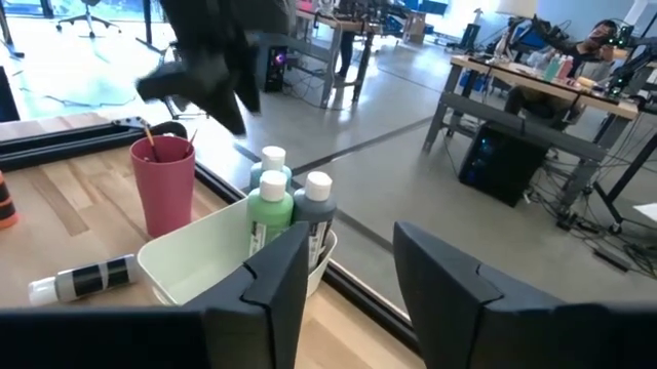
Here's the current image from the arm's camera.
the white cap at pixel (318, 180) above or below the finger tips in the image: above
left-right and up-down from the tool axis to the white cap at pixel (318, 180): left by 1.9 cm, then down by 7.1 cm
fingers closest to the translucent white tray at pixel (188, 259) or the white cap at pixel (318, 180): the white cap
